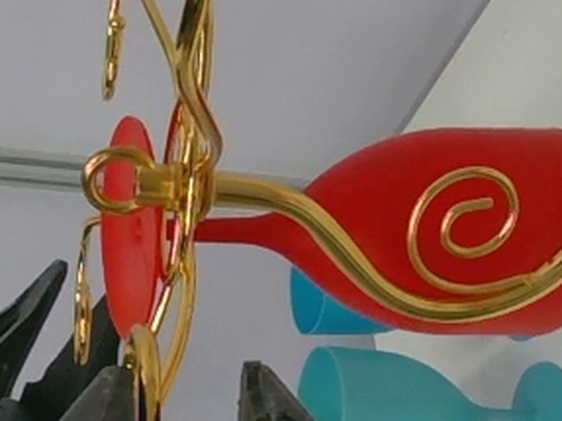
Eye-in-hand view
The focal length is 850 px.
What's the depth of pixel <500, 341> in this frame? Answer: 65.8 cm
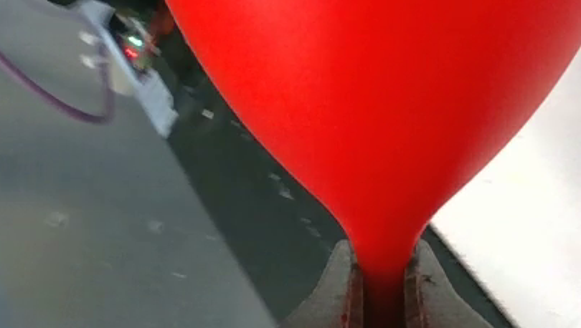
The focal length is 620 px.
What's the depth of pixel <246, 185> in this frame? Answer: 45.0 cm
